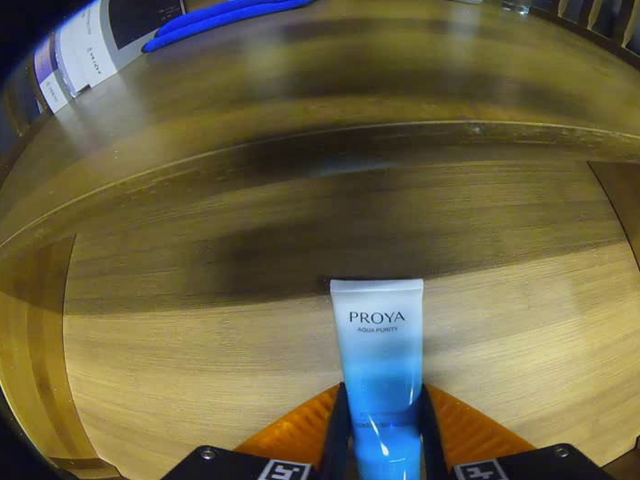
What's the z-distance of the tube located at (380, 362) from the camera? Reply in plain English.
The tube located at (380, 362) lies at roughly 11.8 centimetres from the camera.
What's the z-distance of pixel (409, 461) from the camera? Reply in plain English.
Pixel (409, 461) lies at roughly 10.1 centimetres from the camera.
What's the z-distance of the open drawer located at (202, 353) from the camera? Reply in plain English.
The open drawer located at (202, 353) lies at roughly 16.6 centimetres from the camera.
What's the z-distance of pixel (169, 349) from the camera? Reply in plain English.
Pixel (169, 349) lies at roughly 17.2 centimetres from the camera.
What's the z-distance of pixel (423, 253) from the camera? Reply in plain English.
Pixel (423, 253) lies at roughly 16.4 centimetres from the camera.
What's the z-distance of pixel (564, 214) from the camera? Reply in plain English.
Pixel (564, 214) lies at roughly 15.4 centimetres from the camera.
